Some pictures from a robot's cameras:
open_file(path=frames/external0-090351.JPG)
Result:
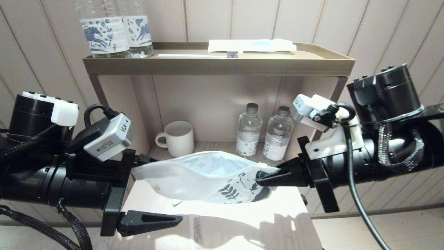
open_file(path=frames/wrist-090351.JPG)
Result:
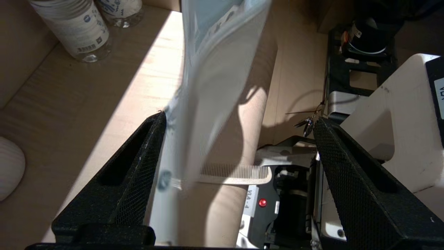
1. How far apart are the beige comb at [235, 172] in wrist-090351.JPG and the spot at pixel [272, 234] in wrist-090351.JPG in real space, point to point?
Roughly 60.8 centimetres.
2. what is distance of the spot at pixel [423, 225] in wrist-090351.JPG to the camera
6.4 centimetres from the camera.
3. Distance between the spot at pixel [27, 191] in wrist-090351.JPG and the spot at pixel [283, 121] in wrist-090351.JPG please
roughly 108.9 centimetres
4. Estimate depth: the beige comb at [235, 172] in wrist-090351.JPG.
Maybe 28.5 centimetres.
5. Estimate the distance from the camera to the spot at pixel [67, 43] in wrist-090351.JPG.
The camera is 31.4 centimetres from the spot at pixel [67, 43] in wrist-090351.JPG.
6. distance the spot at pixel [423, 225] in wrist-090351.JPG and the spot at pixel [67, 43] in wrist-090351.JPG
Somewhere around 40.2 centimetres.
